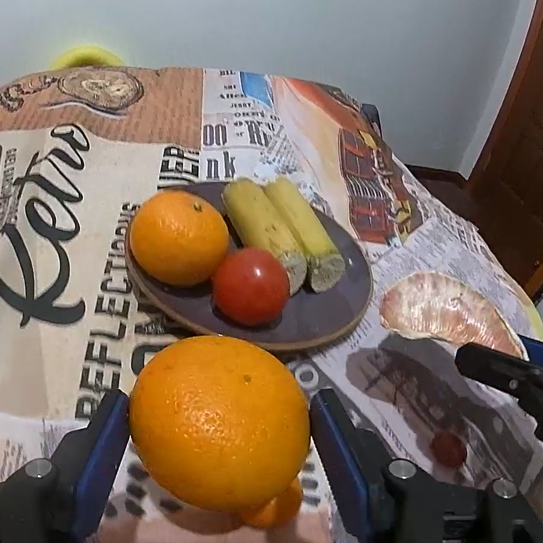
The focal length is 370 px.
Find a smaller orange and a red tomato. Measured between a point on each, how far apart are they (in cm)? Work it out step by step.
Smaller orange: pixel (179, 235), depth ≈ 22.4 cm
Red tomato: pixel (250, 284), depth ≈ 22.0 cm
Difference across the image ≈ 5.2 cm
Depth difference = 22.4 − 22.0 = 0.4 cm
Distance = √(difference across the image² + depth difference²) = √(5.2² + 0.4²) = 5.2 cm
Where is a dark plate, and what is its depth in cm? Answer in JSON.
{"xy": [313, 319], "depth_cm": 25.3}
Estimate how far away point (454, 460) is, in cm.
19.3
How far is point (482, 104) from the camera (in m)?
1.51
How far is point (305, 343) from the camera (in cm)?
22.3
